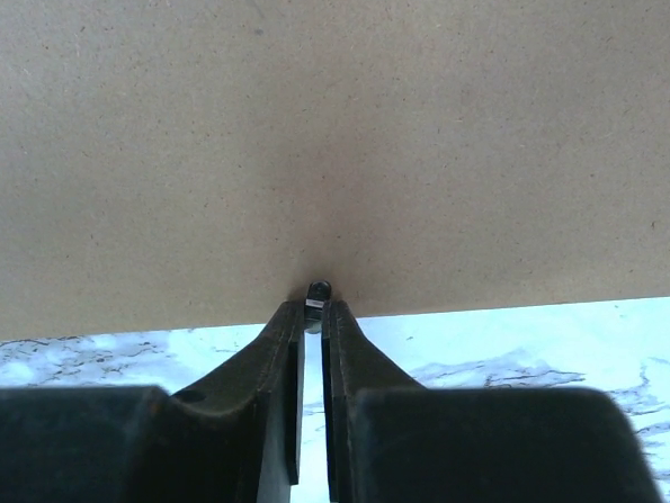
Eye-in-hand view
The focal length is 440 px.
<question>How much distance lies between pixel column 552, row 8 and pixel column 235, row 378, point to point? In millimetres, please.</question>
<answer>110 millimetres</answer>
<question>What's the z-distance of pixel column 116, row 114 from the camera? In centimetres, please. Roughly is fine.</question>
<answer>12 centimetres</answer>
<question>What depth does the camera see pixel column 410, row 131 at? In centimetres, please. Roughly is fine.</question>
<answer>12 centimetres</answer>
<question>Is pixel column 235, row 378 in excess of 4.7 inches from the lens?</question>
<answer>nope</answer>
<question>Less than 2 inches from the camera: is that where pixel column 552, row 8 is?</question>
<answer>nope</answer>
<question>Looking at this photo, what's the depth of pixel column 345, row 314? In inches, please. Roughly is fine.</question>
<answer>5 inches</answer>
